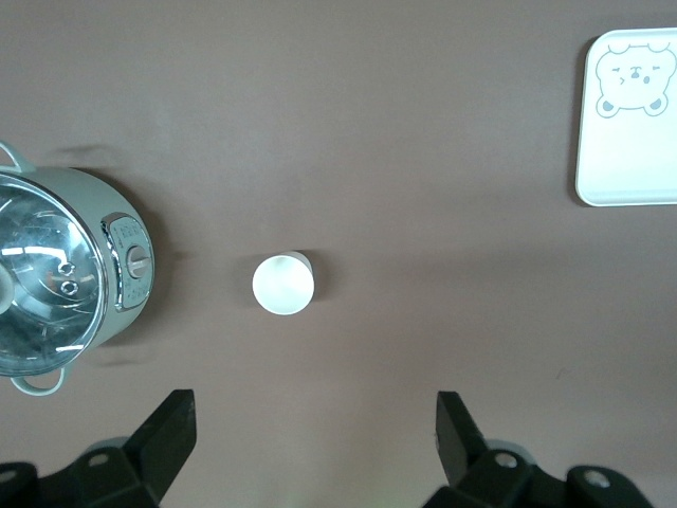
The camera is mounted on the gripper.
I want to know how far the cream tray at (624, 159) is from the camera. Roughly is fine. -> 553 mm.
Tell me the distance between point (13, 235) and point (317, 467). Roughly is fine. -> 553 mm.
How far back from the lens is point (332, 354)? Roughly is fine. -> 621 mm.
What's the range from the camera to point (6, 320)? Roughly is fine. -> 529 mm.
